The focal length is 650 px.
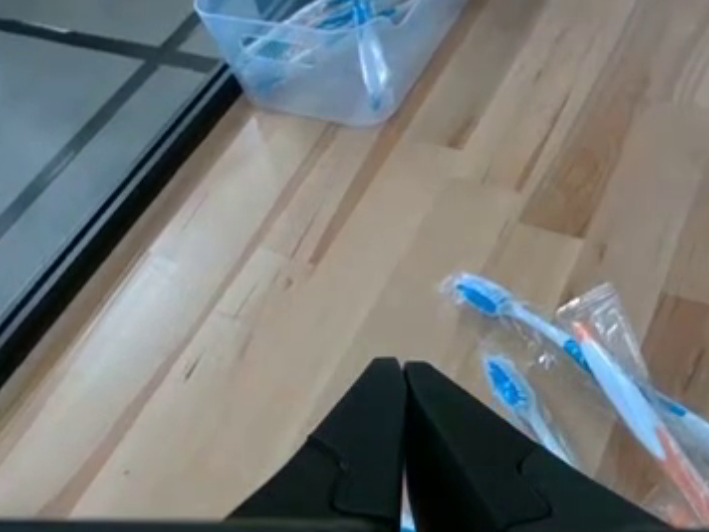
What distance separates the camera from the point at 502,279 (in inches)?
13.74

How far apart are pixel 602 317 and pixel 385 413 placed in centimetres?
26.8

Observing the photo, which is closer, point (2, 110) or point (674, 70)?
point (674, 70)

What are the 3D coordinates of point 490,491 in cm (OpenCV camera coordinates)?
(1.4, 2.2, 6.4)

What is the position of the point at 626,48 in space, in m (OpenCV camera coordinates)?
(0.181, -0.144, 0.437)

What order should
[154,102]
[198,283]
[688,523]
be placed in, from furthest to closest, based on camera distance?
[154,102] → [198,283] → [688,523]

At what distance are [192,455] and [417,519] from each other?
0.259 meters

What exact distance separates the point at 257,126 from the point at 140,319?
0.168m

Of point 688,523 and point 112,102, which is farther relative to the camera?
point 112,102

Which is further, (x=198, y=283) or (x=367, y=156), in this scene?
(x=367, y=156)

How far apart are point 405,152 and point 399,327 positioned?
13.2 centimetres

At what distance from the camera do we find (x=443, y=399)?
90mm

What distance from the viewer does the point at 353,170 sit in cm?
42.2

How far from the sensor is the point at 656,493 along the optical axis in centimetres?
27.0

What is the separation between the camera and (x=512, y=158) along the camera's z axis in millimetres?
400

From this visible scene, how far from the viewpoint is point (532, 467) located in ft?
0.225

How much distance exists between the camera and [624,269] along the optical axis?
33.7 cm

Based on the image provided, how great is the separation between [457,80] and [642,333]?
0.731ft

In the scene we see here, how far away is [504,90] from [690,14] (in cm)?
13.7

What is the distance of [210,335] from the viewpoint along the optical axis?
0.367m

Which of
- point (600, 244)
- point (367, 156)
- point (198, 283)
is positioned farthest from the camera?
point (367, 156)

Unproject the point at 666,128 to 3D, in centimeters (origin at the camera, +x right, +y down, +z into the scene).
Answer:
(18.5, -8.1, 38.8)

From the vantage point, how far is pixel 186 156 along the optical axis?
46.3 cm
